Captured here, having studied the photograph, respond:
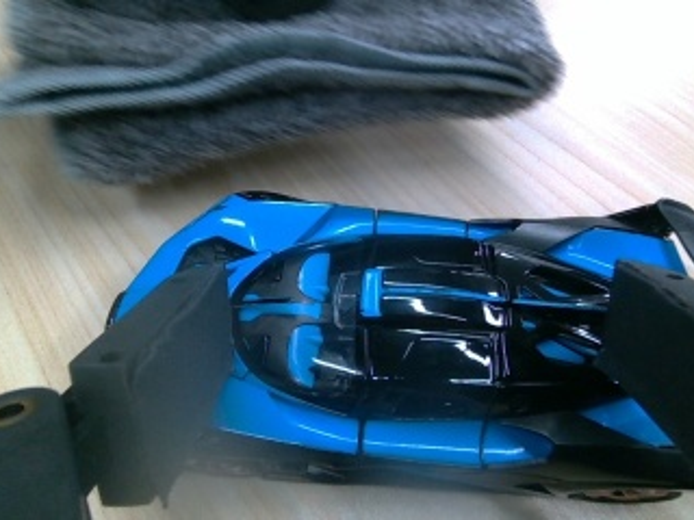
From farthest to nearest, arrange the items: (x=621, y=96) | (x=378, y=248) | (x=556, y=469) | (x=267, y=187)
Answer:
(x=621, y=96), (x=267, y=187), (x=378, y=248), (x=556, y=469)

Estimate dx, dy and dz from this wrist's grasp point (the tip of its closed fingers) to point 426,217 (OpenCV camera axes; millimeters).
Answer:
(6, -18, 12)

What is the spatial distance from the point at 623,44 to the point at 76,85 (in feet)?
0.749

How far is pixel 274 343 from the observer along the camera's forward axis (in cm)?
10.4

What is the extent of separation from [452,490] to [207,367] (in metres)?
0.065

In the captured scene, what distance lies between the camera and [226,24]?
0.441ft

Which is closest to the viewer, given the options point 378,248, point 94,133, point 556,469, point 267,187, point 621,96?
point 556,469

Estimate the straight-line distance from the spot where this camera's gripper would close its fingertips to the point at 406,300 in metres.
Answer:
0.014

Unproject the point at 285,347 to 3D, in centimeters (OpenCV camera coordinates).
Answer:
(-1.3, 1.9, 10.3)

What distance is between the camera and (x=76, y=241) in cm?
14.8

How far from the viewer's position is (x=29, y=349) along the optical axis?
0.420ft

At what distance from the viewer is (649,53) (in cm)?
21.2

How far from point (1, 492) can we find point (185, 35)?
4.80 inches

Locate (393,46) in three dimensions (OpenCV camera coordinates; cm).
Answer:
(1.3, -5.9, 12.9)

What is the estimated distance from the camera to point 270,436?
0.311 feet

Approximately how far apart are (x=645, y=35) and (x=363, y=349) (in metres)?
0.228

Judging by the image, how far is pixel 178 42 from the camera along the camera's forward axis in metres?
0.133

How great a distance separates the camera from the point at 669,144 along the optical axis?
177 millimetres

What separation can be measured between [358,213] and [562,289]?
0.175ft

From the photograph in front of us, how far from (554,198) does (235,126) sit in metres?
0.108

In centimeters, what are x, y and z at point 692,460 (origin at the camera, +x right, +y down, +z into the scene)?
(5.0, 2.9, 6.5)

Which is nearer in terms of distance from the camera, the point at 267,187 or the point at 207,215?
the point at 207,215

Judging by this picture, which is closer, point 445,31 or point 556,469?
point 556,469

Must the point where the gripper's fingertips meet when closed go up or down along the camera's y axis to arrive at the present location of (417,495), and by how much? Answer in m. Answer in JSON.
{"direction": "down", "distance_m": 0.048}

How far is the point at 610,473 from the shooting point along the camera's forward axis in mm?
88

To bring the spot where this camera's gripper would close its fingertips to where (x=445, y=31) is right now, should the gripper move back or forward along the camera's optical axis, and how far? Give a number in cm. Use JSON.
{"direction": "forward", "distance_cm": 1.9}

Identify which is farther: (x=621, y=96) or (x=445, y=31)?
(x=621, y=96)
